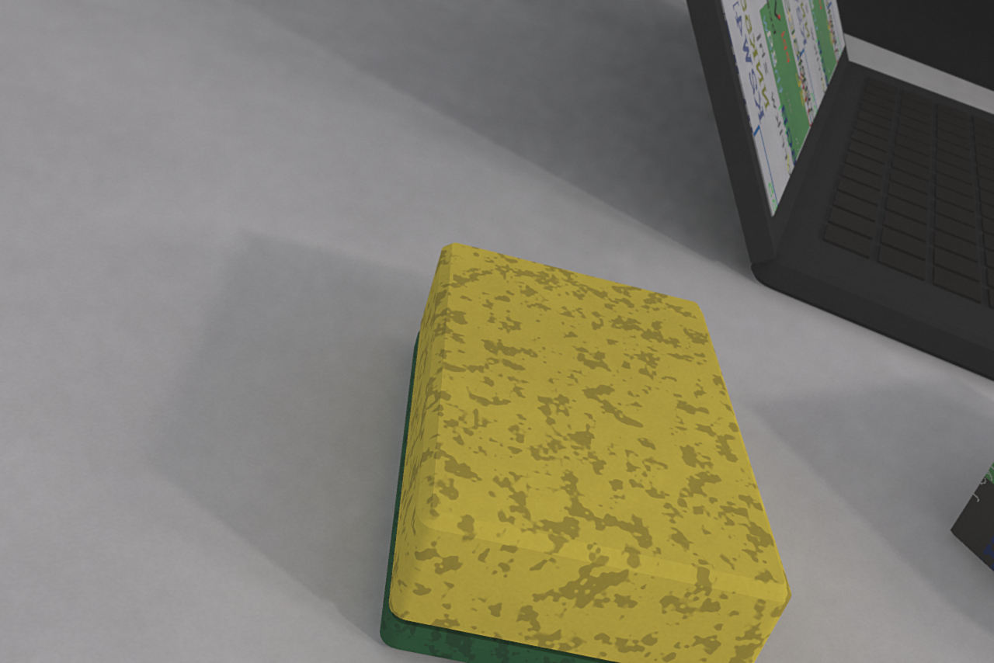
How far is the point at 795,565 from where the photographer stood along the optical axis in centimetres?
23.8

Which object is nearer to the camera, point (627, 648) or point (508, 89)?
point (627, 648)

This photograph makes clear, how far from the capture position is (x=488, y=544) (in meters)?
0.175

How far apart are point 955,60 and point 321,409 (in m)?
0.618

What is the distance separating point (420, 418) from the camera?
20.8 centimetres

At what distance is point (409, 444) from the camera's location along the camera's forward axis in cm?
21.7

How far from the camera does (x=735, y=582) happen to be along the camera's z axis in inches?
7.12

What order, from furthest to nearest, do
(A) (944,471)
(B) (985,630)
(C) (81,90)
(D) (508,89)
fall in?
(D) (508,89) → (C) (81,90) → (A) (944,471) → (B) (985,630)

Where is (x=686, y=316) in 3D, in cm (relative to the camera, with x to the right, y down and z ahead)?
(4.4, -0.3, 25.5)

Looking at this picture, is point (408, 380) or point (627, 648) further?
point (408, 380)

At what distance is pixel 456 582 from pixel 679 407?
0.064 metres

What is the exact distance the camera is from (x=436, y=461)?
7.27 inches

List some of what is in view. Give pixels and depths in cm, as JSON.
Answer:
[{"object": "sponge", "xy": [573, 479], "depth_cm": 19.1}]

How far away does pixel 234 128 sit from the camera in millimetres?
348

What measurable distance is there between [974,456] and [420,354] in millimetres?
159

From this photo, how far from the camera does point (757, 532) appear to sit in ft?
0.631

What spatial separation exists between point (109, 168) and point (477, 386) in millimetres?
151

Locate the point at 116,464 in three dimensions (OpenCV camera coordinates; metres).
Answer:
(-0.071, 0.025, 0.207)
